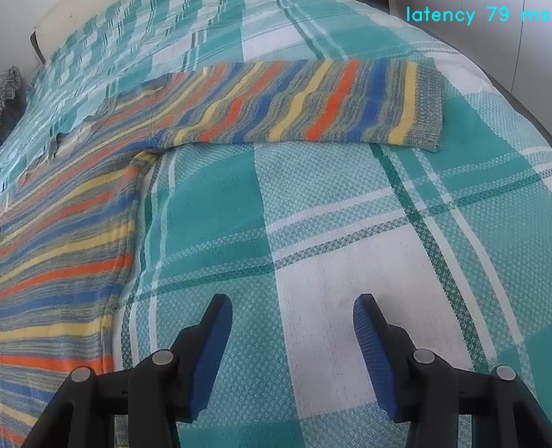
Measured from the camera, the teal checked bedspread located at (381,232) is 13.8 centimeters away.
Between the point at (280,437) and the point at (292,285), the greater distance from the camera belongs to the point at (292,285).
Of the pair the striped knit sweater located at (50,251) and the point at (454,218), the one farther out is the striped knit sweater located at (50,251).
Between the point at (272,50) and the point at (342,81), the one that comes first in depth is the point at (342,81).
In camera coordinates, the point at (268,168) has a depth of 18.6 centimeters.
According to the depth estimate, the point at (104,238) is 20.9 centimeters from the camera.
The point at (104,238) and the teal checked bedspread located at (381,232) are 20.7 centimeters apart.
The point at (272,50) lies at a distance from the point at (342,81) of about 13.1 centimeters.
